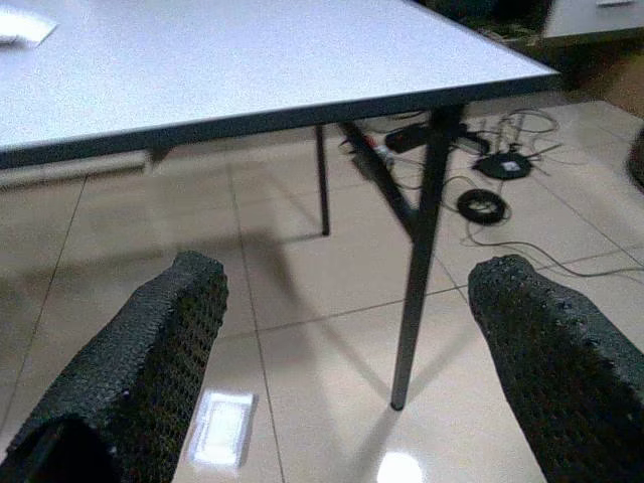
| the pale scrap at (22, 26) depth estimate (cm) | 52.8 |
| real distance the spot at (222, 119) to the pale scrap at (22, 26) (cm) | 40.3 |
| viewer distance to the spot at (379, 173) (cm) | 66.1 |
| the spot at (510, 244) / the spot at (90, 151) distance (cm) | 124.5 |
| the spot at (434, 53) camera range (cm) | 43.7 |
